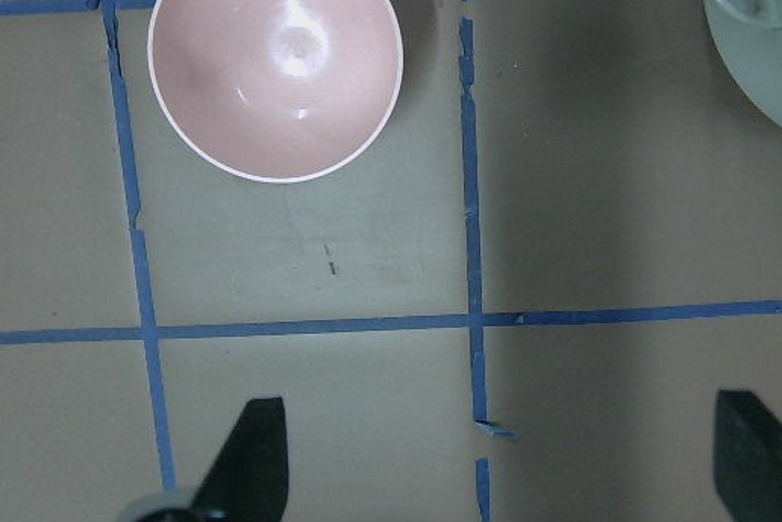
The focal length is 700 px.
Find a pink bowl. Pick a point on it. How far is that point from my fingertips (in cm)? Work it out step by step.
Where the fingertips would meet: at (494, 413), depth ≈ 16.0 cm
Pink bowl: at (276, 46), depth ≈ 46.6 cm
Forward = object depth - fingertip depth = 46.6 - 16.0 = 30.6 cm
Right of the fingertips ≈ -12.3 cm
Down from the fingertips ≈ -13.3 cm
Distance = √(forward² + right² + down²) = √(30.6² + (-12.3)² + (-13.3)²) = 35.6 cm
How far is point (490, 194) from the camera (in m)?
0.49
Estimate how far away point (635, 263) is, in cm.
49.7
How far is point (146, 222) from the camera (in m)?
0.50
